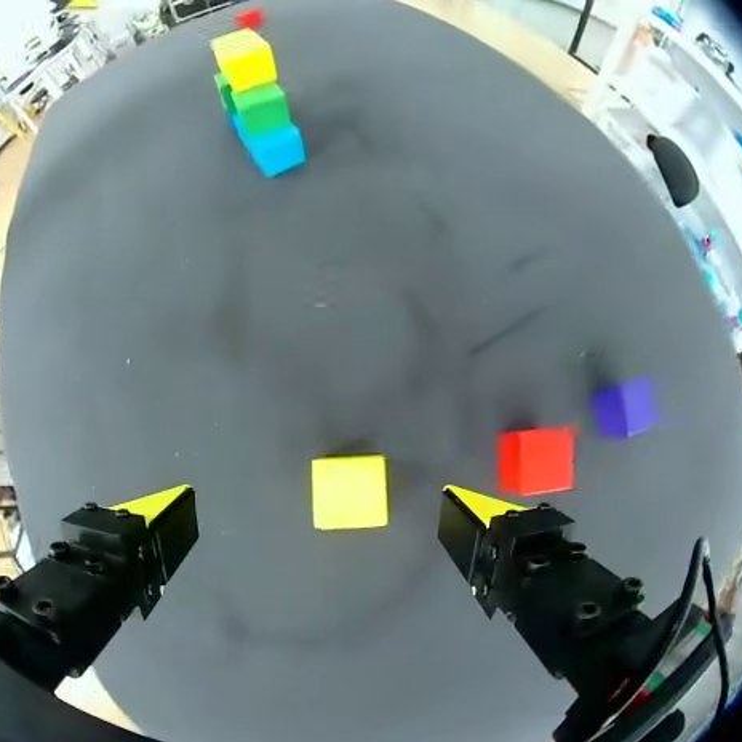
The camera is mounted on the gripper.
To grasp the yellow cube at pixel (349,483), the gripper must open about 3.1 cm.
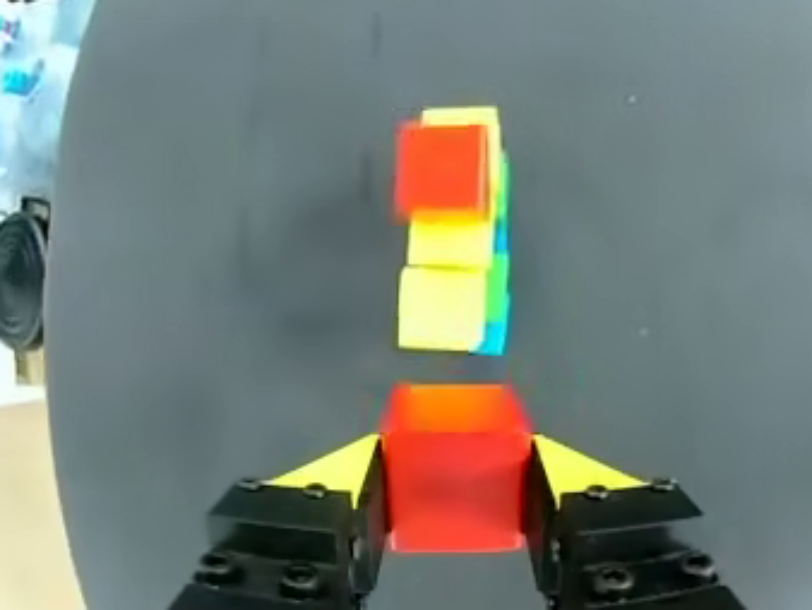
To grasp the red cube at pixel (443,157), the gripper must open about 3.1 cm.
